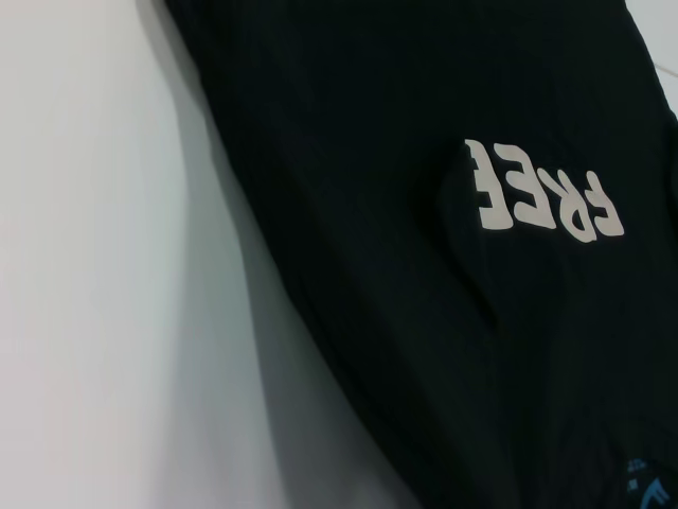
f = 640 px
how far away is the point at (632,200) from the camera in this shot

44.1 centimetres.

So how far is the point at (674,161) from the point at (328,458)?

41.5 centimetres.

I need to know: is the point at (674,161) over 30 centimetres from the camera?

Yep.

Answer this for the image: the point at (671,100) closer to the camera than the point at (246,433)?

Nope.

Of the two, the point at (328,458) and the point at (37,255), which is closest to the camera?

The point at (37,255).

